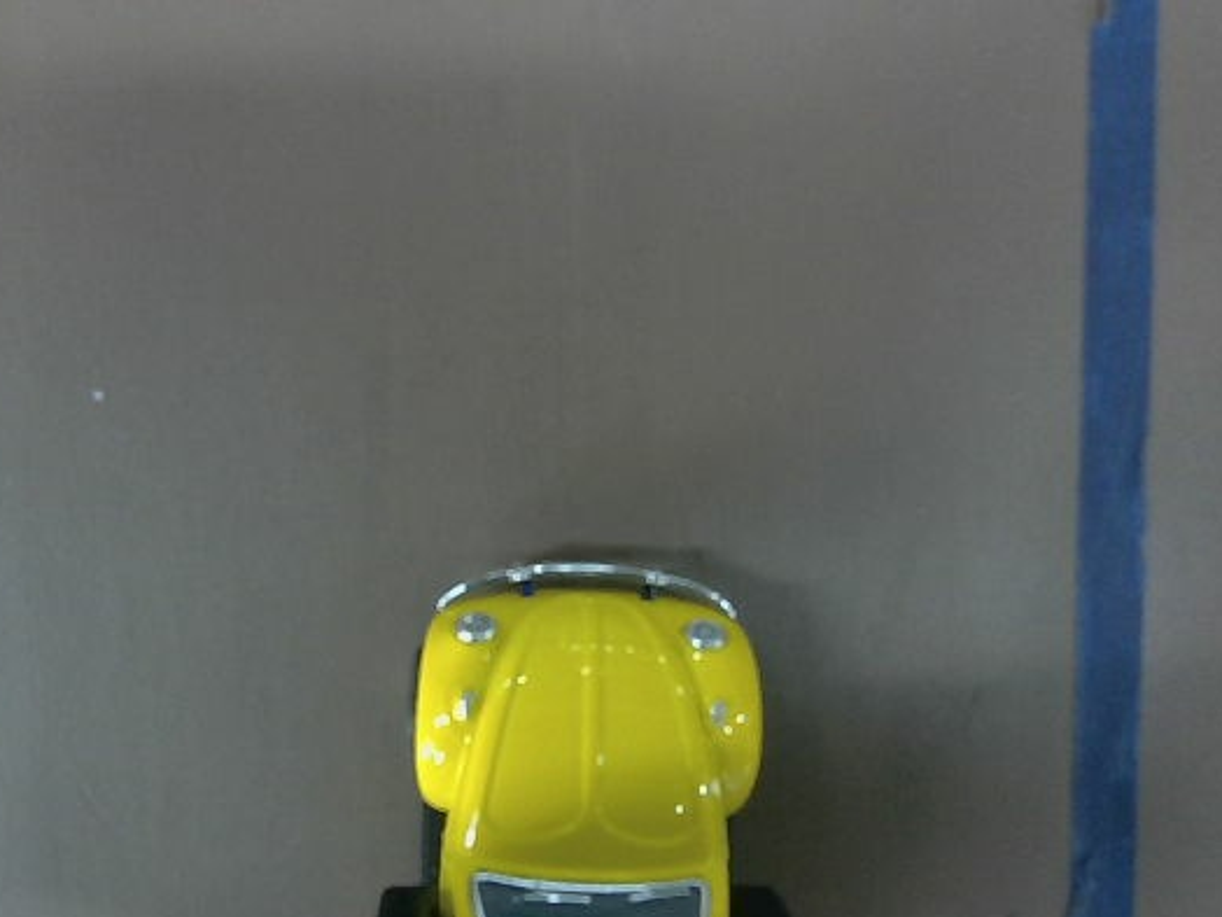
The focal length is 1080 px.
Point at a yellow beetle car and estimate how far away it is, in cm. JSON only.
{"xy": [588, 698], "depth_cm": 13.8}
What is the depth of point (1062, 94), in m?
0.16
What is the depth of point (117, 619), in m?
0.17
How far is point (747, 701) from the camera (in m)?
0.14
